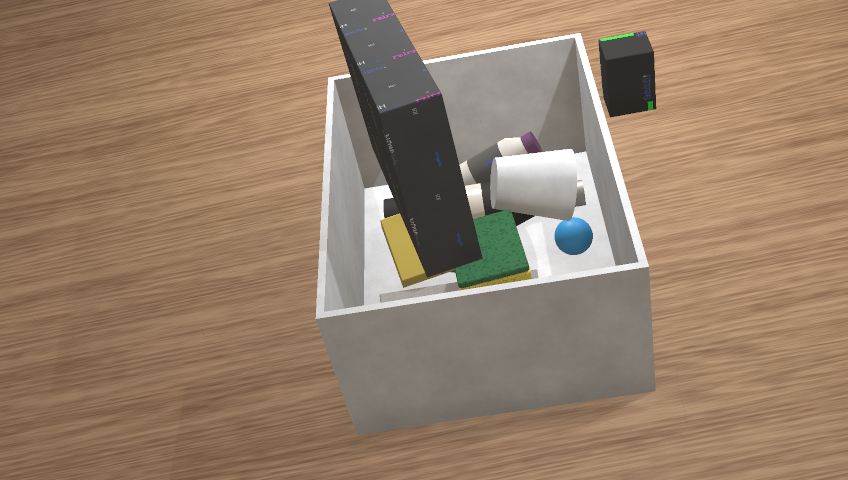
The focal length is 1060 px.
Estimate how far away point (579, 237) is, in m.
1.171
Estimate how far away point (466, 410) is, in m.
1.049
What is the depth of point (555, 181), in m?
1.076
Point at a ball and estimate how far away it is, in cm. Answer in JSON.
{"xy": [573, 236], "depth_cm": 117.1}
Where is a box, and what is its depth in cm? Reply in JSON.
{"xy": [408, 133], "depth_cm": 94.0}
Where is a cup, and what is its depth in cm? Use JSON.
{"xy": [535, 184], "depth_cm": 107.8}
